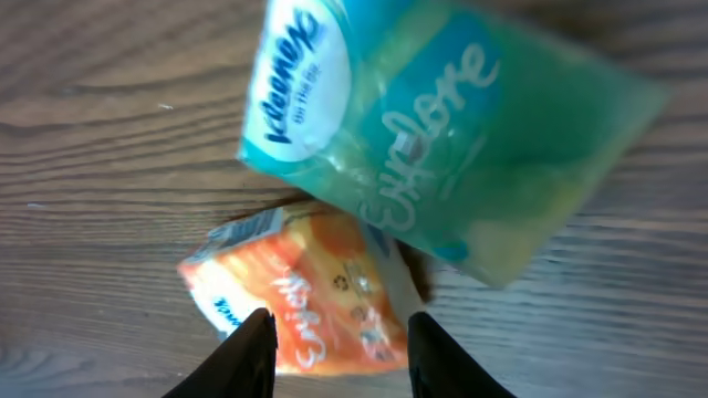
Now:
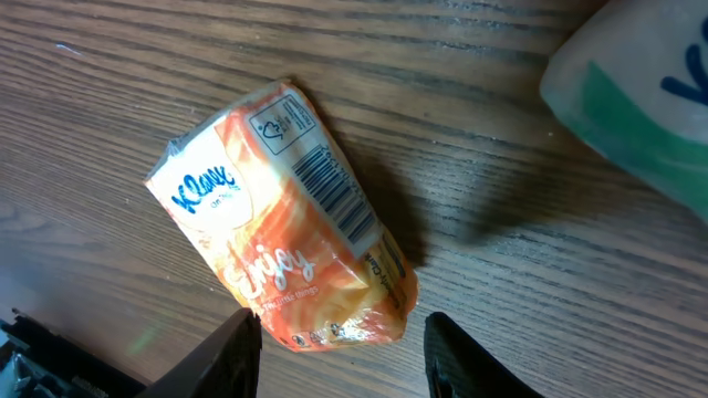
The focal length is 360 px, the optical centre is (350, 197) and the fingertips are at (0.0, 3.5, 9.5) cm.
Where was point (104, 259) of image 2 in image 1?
[96, 374]
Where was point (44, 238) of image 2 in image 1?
[49, 370]
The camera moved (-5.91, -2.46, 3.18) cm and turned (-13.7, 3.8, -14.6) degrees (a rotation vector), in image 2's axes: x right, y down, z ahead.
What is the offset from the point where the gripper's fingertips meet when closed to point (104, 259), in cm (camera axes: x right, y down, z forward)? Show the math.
Same point in image 1: (96, 374)
Lens distortion: small
Corrected for the turn = (96, 374) rotated by (13.7, -3.8, 14.6) degrees = (51, 214)
Shift in x = 51 - 104 = -53 px
Pixels from centre = 51 - 350 = -299 px
Depth = (focal length × move right - pixels from centre × move ahead) / shift = (360 × (-5.91) - (-299) × 3.18) / (-53) = (-2127.6 - (-950.82)) / (-53) = -1176.78 / (-53) = 22.2 cm
Right of the camera ≈ -15.3 cm
Down from the camera ≈ 3.9 cm
Offset = (right, down, depth) - fingertips = (-15.3, 3.9, 22.2) - (0.0, 3.5, 9.5) = (-15.3, 0.4, 12.7) cm
Between the fingers? no
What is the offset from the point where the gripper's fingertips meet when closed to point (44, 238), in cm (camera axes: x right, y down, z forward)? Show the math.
Same point in image 1: (49, 370)
Lens distortion: small
Corrected for the turn = (49, 370) rotated by (13.7, -3.8, 14.6) degrees = (2, 200)
Shift in x = 2 - 44 = -42 px
Pixels from centre = 2 - 350 = -348 px
Depth = (focal length × move right - pixels from centre × move ahead) / shift = (360 × (-5.91) - (-348) × 3.18) / (-42) = (-2127.6 - (-1106.64)) / (-42) = -1020.96 / (-42) = 24.3 cm
Right of the camera ≈ -20.9 cm
Down from the camera ≈ 2.8 cm
Offset = (right, down, depth) - fingertips = (-20.9, 2.8, 24.3) - (0.0, 3.5, 9.5) = (-20.9, -0.7, 14.8) cm
Between the fingers? no
